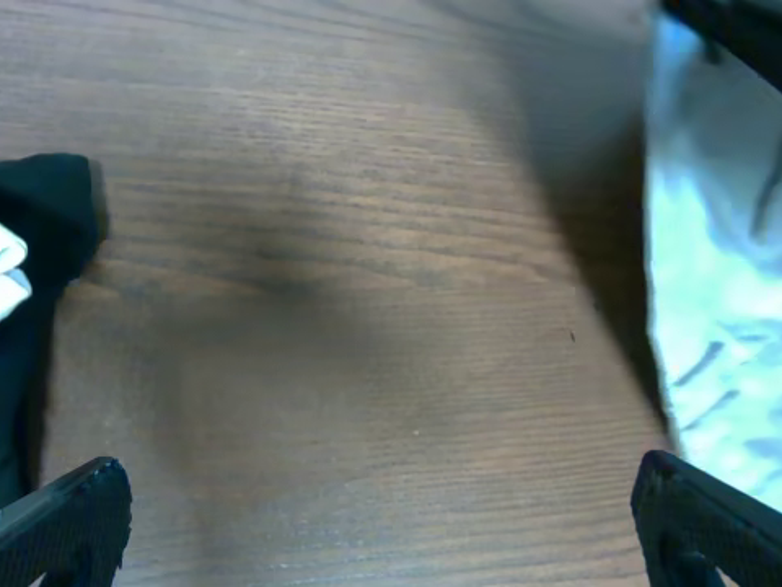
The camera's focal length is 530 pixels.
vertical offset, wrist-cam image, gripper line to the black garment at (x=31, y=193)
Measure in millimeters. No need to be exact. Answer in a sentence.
On the wrist cam picture, the black garment is away from where the fingers aim, vertically, by 7 millimetres up.
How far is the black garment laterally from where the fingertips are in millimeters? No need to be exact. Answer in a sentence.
The left-right offset of the black garment with respect to the end effector is 157 millimetres left.
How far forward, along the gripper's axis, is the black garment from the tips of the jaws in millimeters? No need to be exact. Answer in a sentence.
For the fingertips to be even with the black garment, the arm must advance 168 millimetres.
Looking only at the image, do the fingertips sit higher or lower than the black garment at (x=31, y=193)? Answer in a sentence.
In the image, the fingertips appear lower than the black garment at (x=31, y=193).
